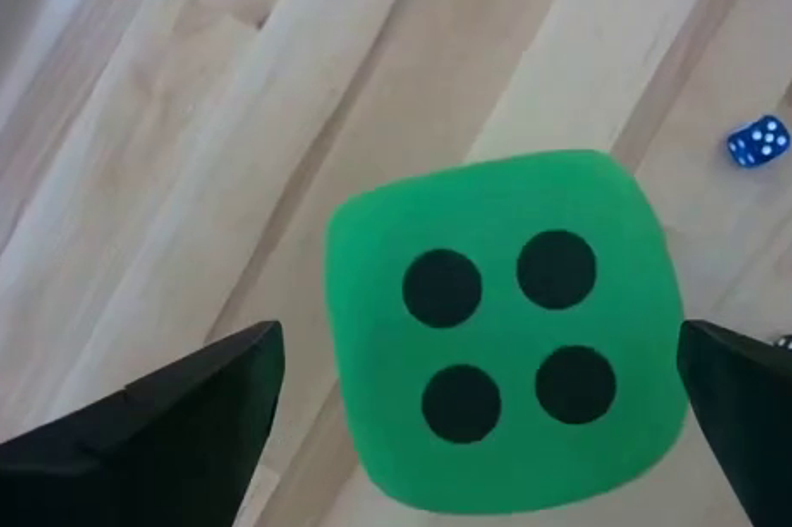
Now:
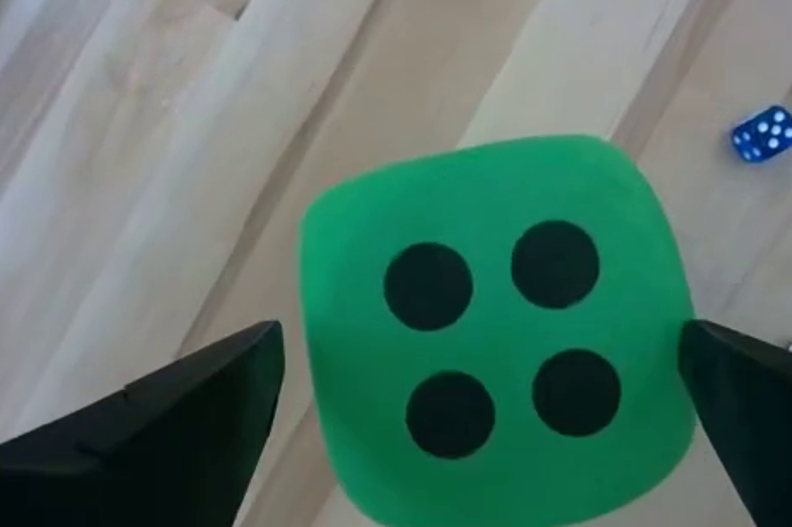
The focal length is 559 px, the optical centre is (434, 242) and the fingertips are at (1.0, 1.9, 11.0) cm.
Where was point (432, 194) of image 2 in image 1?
[452, 206]
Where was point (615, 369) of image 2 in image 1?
[611, 364]
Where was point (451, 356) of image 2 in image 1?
[462, 351]
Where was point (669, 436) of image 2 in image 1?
[660, 425]
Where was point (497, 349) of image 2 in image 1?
[503, 345]
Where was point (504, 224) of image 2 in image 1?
[511, 232]
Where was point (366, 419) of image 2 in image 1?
[385, 406]
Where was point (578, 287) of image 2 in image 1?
[577, 290]
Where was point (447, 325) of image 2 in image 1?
[459, 323]
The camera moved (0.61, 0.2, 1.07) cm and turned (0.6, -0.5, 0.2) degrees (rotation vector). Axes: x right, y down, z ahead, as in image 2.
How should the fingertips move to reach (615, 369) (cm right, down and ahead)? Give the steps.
Same point in image 1: (611, 364)
Lens distortion: small
With the camera's turn undone = (611, 364) rotated by (-0.6, 0.5, -0.2) degrees = (617, 370)
Shift in x = 617 − 615 = 2 px, too small to triangulate
Depth by eye ≈ 10.7 cm
Right of the camera = (x − centre x) × depth / focal length = (615 − 434) × 10.7 / 559 = 3.5 cm
Down from the camera = (y − centre y) × depth / focal length = (369 − 242) × 10.7 / 559 = 2.4 cm
Offset = (right, down, depth) − fingertips = (3.5, 2.4, 10.7) − (1.0, 1.9, 11.0) = (2.5, 0.5, -0.3) cm
Would the fingertips close on that exact spot? maybe
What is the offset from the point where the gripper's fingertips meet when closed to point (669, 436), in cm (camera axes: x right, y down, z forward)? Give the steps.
Same point in image 1: (660, 425)
Lens distortion: small
With the camera's turn undone = (660, 425) rotated by (-0.6, 0.5, -0.2) degrees = (667, 431)
Shift in y = 431 − 436 = -5 px, too small to triangulate
Depth by eye ≈ 10.8 cm
Right of the camera = (x − centre x) × depth / focal length = (669 − 434) × 10.8 / 559 = 4.5 cm
Down from the camera = (y − centre y) × depth / focal length = (436 − 242) × 10.8 / 559 = 3.7 cm
Offset = (right, down, depth) − fingertips = (4.5, 3.7, 10.8) − (1.0, 1.9, 11.0) = (3.5, 1.8, -0.2) cm
Would the fingertips close on that exact spot? maybe
